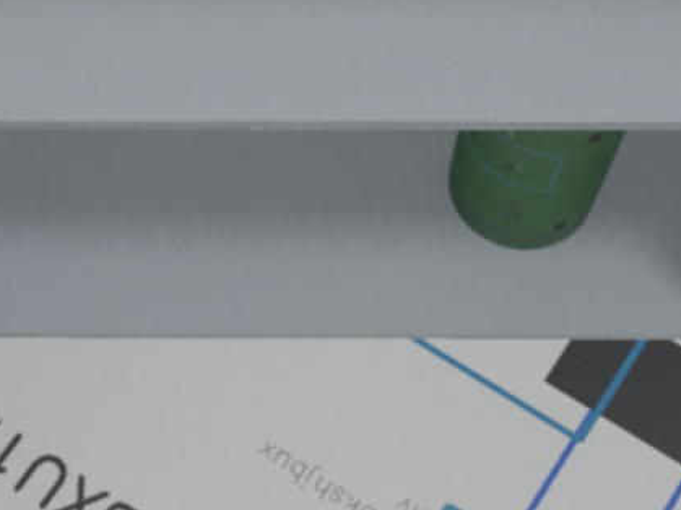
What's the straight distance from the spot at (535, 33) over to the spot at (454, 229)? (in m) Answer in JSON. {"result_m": 0.168}
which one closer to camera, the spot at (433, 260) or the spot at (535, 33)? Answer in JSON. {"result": "spot at (535, 33)"}
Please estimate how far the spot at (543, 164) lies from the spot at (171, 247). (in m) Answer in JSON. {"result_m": 0.150}
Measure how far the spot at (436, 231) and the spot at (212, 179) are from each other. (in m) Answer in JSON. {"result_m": 0.090}
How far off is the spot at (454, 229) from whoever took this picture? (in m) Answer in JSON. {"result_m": 0.636}
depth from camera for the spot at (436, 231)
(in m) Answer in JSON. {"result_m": 0.635}
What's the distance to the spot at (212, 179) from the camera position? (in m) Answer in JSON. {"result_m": 0.640}
